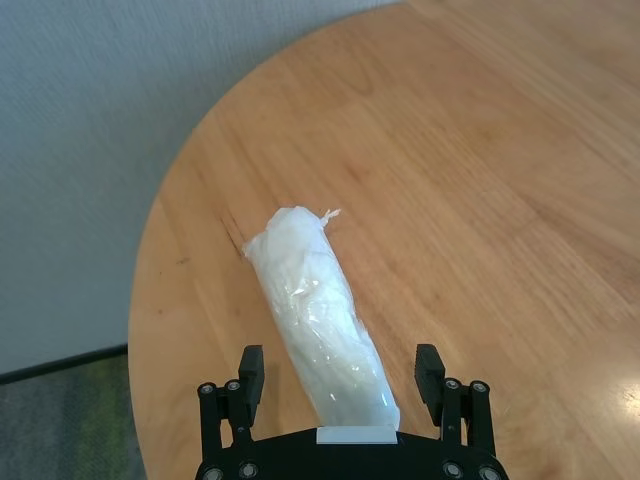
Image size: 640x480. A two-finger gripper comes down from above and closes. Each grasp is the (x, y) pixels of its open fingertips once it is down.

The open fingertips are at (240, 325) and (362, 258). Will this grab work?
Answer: Yes

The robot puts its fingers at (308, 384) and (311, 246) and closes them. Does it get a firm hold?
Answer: No

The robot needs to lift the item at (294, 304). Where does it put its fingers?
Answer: [[260, 340], [366, 291]]

